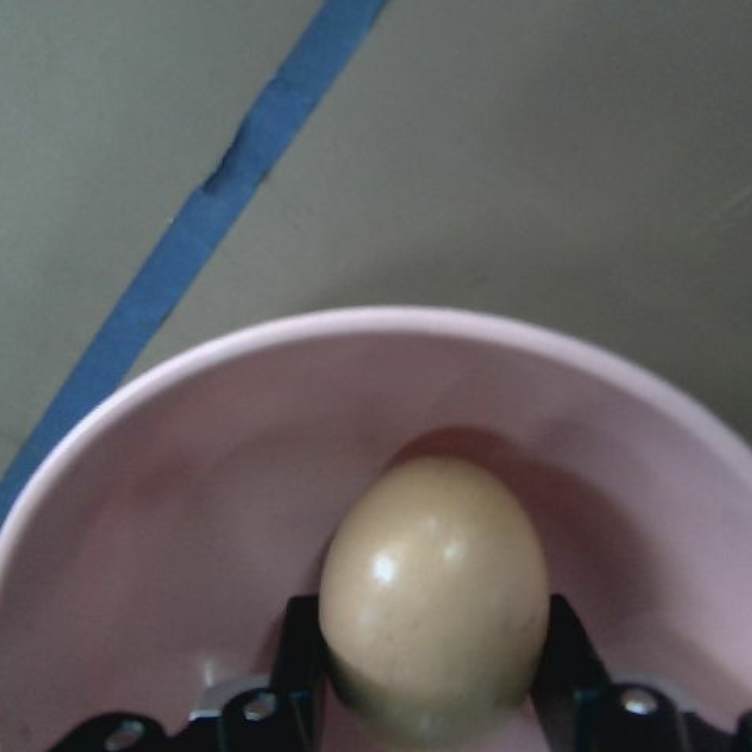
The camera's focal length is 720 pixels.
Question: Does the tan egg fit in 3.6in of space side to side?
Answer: yes

